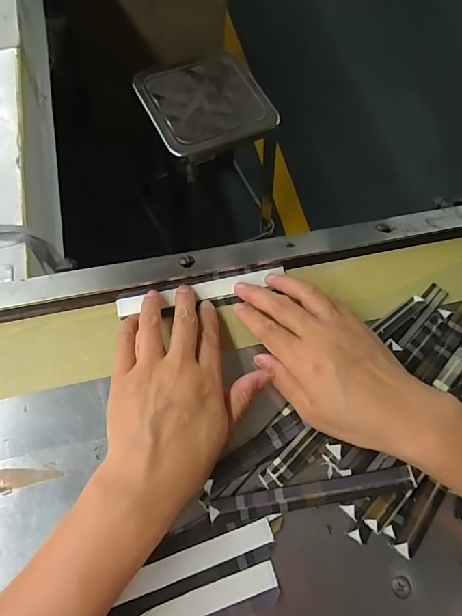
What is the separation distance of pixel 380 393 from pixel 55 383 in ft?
0.762

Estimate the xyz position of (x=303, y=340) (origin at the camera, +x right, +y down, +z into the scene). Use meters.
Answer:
(0.051, 0.023, 0.288)

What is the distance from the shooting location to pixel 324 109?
1470mm

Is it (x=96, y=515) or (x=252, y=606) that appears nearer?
(x=96, y=515)

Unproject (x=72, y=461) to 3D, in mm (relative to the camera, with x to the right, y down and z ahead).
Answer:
(-110, 107, 284)

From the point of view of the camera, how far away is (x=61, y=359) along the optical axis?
31.2cm

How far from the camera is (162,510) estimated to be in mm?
233

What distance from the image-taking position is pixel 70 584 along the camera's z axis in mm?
207

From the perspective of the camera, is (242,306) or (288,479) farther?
(242,306)

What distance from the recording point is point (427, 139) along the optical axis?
1435 millimetres

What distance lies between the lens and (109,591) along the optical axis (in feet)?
0.697

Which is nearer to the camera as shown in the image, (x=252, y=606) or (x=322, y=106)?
(x=252, y=606)

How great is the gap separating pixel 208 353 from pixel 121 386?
6.3 centimetres

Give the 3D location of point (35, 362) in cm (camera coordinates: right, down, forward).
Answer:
(-14.9, 4.1, 31.0)

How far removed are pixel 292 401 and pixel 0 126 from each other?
52.8cm

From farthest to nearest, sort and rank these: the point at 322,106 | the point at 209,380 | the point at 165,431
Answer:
the point at 322,106 → the point at 209,380 → the point at 165,431

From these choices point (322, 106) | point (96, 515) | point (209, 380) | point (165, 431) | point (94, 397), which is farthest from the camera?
point (322, 106)

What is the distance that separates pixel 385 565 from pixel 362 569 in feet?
0.053

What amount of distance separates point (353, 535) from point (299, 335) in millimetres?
140

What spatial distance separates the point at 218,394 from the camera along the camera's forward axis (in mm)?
277

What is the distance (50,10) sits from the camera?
3.512 ft

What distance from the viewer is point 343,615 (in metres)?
0.260

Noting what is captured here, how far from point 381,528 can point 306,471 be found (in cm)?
6.0
